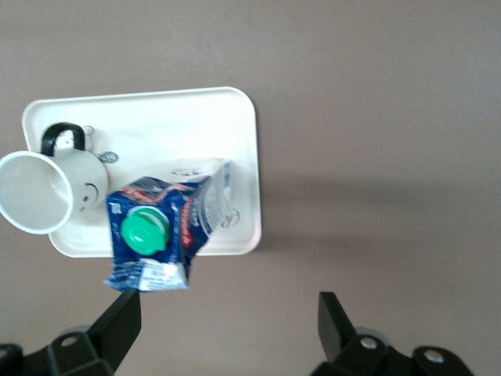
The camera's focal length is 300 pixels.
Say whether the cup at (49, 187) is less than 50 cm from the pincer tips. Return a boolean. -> True
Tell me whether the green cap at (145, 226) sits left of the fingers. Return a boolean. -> True
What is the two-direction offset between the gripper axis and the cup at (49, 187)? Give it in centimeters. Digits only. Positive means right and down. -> [-26.2, -3.3]
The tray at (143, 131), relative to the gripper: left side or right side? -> left
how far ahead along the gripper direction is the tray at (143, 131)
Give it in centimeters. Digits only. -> 25.0
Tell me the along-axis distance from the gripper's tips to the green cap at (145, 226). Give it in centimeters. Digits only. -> 5.1
